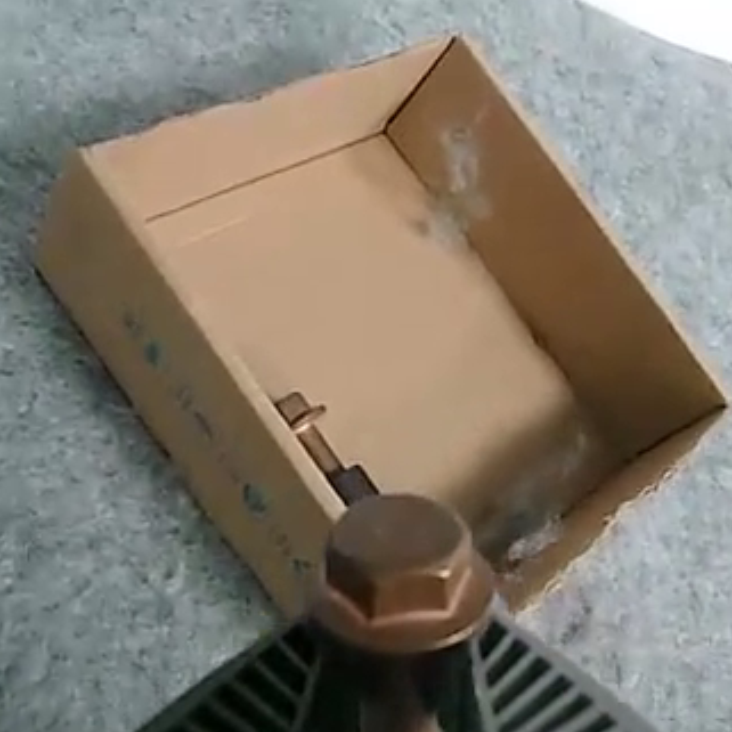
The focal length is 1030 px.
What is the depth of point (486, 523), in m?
0.332
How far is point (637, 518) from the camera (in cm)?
37.1
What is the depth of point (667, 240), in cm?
45.1
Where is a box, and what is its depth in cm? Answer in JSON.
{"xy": [361, 238], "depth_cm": 35.4}
